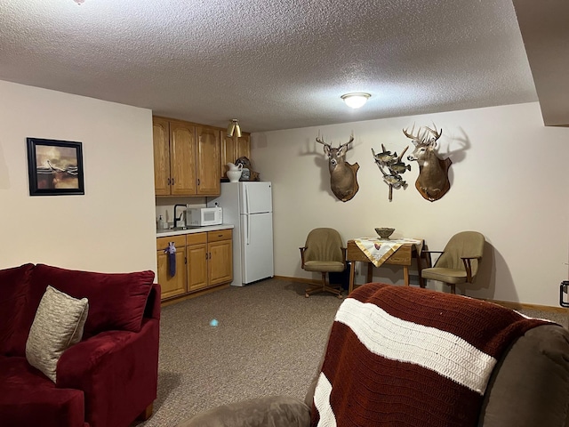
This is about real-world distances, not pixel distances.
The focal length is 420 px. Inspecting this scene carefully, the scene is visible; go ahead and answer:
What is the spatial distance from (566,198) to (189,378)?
13.9 feet

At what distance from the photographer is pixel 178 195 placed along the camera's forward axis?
5445 millimetres

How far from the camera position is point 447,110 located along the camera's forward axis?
5.04m

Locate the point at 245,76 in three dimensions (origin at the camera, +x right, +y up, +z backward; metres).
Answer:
(-0.32, 1.13, -3.45)

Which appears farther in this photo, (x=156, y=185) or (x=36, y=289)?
(x=156, y=185)

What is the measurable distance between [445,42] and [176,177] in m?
3.67

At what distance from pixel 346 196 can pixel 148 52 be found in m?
3.60

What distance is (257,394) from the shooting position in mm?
2891

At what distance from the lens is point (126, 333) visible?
93.7 inches

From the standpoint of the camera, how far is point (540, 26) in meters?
1.94

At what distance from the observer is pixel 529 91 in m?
4.06

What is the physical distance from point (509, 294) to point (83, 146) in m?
4.90

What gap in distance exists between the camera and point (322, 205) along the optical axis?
20.0ft

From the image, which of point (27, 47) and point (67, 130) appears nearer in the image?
point (27, 47)

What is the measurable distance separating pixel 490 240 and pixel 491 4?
3.33 m

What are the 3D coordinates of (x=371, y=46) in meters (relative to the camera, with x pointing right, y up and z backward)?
(0.58, 1.12, -2.80)

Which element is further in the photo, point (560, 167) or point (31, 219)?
point (560, 167)

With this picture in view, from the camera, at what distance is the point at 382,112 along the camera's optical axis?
5.10 m

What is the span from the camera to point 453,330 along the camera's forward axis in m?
1.14

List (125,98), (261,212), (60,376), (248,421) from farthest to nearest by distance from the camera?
(261,212) > (125,98) > (60,376) > (248,421)

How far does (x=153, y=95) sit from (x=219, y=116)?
3.92 ft

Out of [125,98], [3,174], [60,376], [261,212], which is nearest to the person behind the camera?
[60,376]

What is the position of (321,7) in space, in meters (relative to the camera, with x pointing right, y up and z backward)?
(0.19, 1.09, -2.21)
